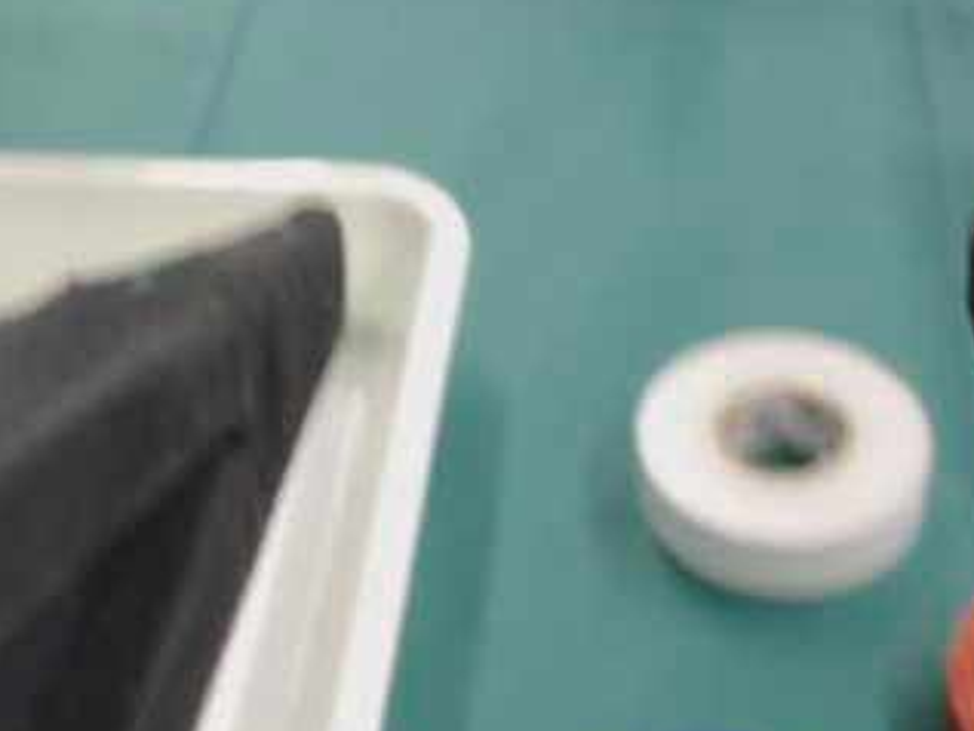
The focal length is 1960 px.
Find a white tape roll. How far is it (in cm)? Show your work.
Pixel: (781, 446)
Endpoints: (637, 465), (932, 465)
Apparent size = 932 − 637 = 295 px
Real size ≈ 7.5 cm
Distance = focal length × real size ÷ apparent size = 1960 × 7.5 ÷ 295 = 49.8 cm
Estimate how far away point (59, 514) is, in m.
0.104
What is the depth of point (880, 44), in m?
0.696
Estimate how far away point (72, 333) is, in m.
0.122
